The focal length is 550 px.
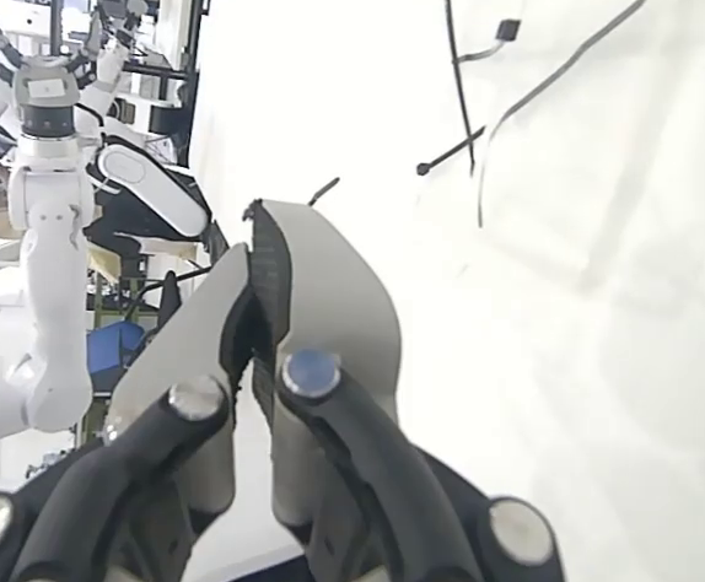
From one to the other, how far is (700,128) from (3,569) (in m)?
0.158

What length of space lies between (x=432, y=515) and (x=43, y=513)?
0.163 ft

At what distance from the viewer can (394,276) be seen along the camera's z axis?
260 mm

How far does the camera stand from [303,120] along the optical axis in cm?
39.8

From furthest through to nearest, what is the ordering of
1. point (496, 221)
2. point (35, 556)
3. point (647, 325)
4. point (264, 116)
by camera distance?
point (264, 116), point (496, 221), point (647, 325), point (35, 556)

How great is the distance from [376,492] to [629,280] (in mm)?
107

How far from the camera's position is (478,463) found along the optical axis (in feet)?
0.662

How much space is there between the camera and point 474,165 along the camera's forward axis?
0.688ft

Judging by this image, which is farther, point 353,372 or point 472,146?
point 472,146

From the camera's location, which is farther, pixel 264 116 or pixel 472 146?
pixel 264 116

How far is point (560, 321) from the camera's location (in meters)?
0.171

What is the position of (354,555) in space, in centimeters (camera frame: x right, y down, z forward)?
(0.0, 3.7, 8.2)

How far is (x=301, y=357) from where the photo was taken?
91 millimetres

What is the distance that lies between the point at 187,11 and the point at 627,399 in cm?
167.1

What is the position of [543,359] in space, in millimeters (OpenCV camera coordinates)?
(57, 20, 177)

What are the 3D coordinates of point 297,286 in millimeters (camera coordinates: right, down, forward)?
(-11, -1, 104)

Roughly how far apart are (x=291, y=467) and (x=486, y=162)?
0.145 m

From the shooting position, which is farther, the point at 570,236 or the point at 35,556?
the point at 570,236

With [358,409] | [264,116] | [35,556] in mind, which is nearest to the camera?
[35,556]

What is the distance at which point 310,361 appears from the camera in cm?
9.0

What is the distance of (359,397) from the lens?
87 millimetres

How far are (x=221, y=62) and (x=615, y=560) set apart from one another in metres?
0.655

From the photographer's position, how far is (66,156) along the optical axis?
0.643 meters
